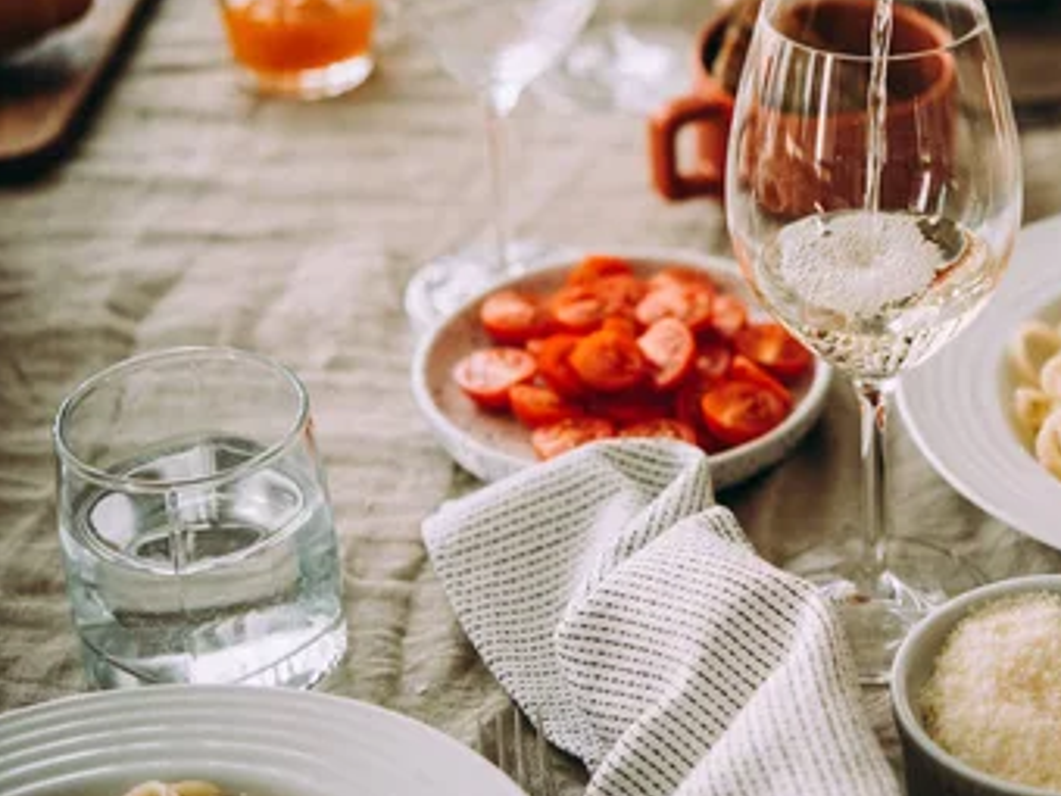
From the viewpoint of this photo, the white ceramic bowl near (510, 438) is 109.5cm away.
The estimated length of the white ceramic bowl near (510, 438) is 14.6cm.
